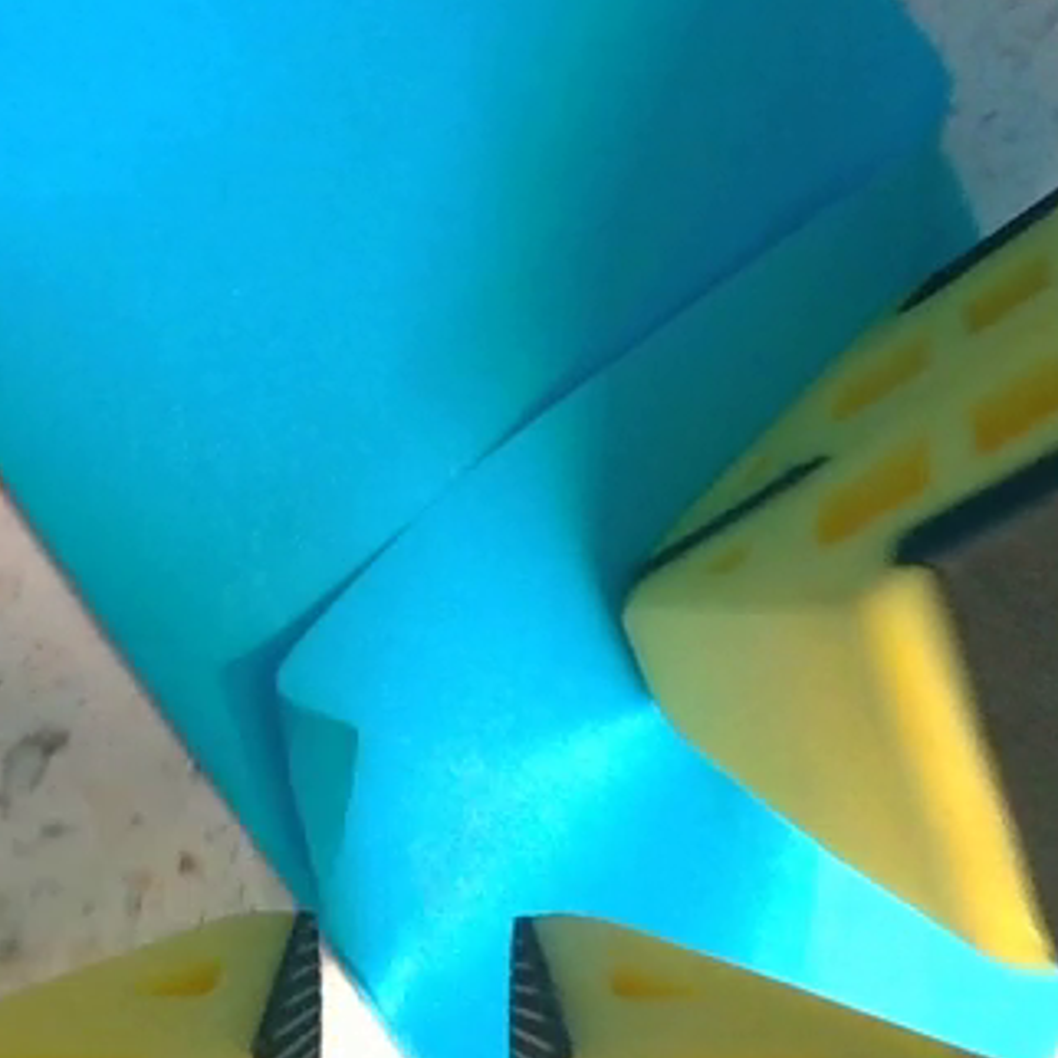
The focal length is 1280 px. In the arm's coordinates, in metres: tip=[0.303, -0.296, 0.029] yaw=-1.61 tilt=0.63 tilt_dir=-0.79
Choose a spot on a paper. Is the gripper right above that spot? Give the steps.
Paper: pixel (481, 773)
Spot straight below the gripper: (327, 907)
Error right in the picture ~ 0.015 m
Error up in the picture ~ 0.011 m
Picture right, in the arm's axes = (cos(yaw), sin(yaw)) = (cos(-1.61), sin(-1.61)) = (-0.039, -0.999)
Picture up, in the arm's axes = (-sin(yaw), cos(yaw)) = (0.999, -0.039)
Move = error right * picture right + error up * picture up = 0.015 * (-0.039, -0.999) + 0.011 * (0.999, -0.039) = (0.010, -0.015) m
Goal = tip + move = (0.303, -0.296) + (0.010, -0.015) = (0.313, -0.311) m
Distance to move = sqrt(0.010**2 + (-0.015)**2) = 0.018 m
Lined up (within 0.02 m)? 0.018 < 0.02, so yes
